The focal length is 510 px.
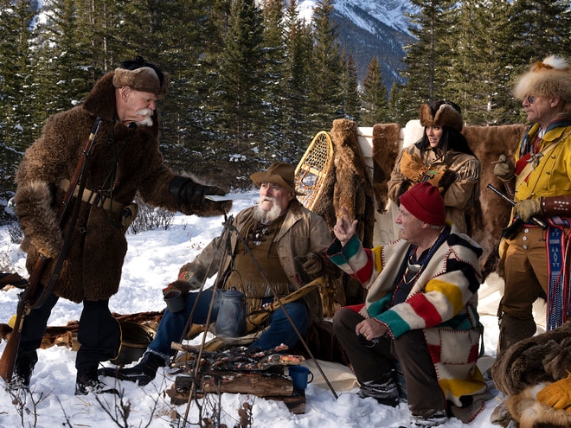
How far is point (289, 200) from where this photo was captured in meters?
3.66

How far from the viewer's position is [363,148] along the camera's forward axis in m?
4.94

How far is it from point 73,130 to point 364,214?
2786 millimetres

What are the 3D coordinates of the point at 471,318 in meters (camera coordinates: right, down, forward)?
(1.00, 0.56, 2.73)

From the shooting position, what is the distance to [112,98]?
9.45ft

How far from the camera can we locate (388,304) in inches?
116

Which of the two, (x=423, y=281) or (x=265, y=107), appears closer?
(x=423, y=281)

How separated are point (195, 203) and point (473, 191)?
204 cm

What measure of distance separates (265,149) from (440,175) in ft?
50.6

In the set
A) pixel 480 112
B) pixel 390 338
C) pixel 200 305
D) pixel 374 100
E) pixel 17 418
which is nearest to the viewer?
pixel 17 418

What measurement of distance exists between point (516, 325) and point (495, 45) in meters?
17.2

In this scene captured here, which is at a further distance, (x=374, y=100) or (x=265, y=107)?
(x=374, y=100)

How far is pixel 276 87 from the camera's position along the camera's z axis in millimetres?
20736

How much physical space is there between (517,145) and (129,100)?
10.7ft

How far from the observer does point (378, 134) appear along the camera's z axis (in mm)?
4891

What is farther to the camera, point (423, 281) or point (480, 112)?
point (480, 112)

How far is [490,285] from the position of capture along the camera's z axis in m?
4.62

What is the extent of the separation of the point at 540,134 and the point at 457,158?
2.10ft

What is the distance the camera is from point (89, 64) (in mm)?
14312

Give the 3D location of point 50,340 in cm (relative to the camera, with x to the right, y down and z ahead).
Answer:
(-172, 92, 375)

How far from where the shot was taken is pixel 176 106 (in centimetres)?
1545

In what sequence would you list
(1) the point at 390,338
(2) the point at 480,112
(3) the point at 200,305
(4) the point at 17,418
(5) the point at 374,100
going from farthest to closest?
(5) the point at 374,100 > (2) the point at 480,112 > (3) the point at 200,305 > (1) the point at 390,338 > (4) the point at 17,418

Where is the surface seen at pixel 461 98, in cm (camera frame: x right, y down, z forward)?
(667, -439, 1916)
